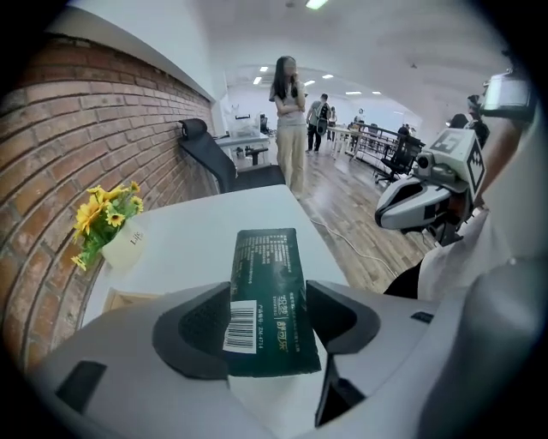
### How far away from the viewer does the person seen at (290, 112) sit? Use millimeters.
1170 millimeters.

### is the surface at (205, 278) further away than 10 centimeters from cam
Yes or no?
Yes.

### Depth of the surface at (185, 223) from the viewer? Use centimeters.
30.2 centimeters.

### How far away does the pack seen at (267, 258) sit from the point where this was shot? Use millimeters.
103 millimeters.

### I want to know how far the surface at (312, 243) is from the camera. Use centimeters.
24.9 centimeters.

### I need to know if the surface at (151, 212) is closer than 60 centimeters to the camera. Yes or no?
Yes.

